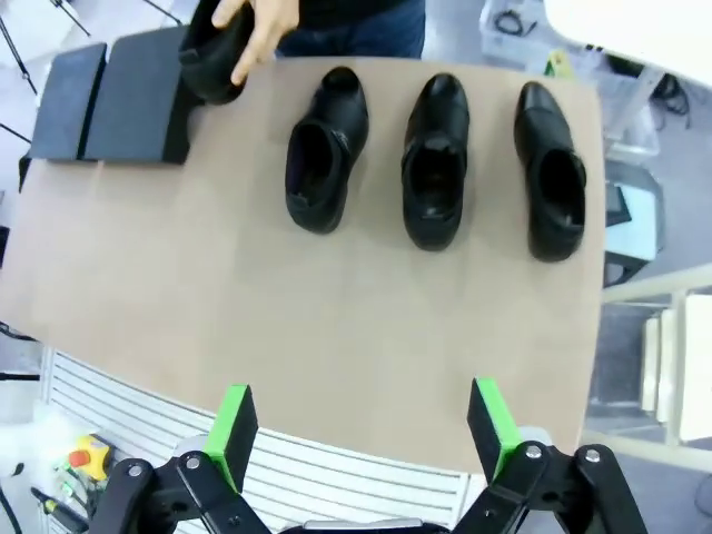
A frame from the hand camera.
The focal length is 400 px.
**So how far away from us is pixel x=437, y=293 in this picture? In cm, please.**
51.7 centimeters.

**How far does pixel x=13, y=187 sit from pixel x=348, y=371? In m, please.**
2.978 meters.

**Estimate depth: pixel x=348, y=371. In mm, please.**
520 millimeters.

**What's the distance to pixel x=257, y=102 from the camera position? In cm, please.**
62.3 centimeters.

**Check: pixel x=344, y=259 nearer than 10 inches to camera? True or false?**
False.

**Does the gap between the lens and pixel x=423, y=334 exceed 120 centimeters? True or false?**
False.

